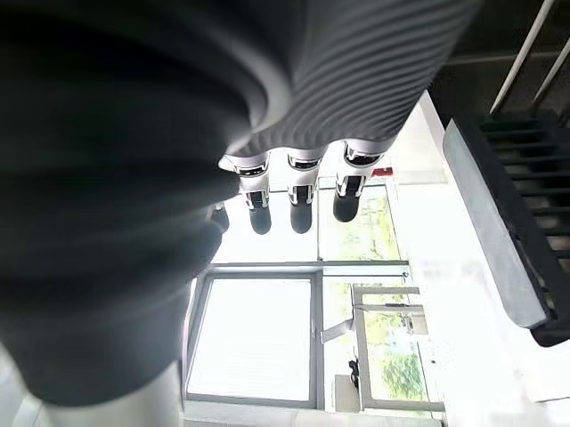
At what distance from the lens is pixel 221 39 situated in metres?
0.05

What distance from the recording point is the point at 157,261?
0.06 meters

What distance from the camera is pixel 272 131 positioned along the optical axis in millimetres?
88

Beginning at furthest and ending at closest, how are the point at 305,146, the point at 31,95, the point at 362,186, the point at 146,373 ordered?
1. the point at 362,186
2. the point at 305,146
3. the point at 146,373
4. the point at 31,95

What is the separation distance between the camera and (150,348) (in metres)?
0.06

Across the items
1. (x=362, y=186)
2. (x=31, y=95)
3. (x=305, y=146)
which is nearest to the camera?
(x=31, y=95)

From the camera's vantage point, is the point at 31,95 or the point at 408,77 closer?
the point at 31,95

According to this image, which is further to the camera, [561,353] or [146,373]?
[561,353]

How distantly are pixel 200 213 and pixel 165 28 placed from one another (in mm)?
35

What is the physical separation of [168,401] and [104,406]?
0.055ft

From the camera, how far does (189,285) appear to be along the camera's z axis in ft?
0.22

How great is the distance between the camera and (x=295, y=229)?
0.19m

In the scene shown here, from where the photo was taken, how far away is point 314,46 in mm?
62

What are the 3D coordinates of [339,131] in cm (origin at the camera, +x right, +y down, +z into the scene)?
(2.3, -3.2, 9.4)

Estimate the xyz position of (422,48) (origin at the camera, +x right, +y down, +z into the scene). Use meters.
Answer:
(0.036, -0.042, 0.067)

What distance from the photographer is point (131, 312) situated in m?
0.06

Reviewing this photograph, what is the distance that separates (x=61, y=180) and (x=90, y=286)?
0.068 ft

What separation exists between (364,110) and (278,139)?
0.091ft

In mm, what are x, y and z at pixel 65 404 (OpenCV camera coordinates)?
(-43, 37, 58)

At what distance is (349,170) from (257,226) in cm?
6.9

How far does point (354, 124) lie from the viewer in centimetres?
9.1
